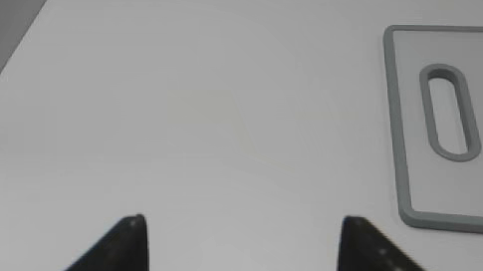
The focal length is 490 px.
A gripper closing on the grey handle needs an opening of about 4.1 centimeters.
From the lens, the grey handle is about 46.0 centimeters away.
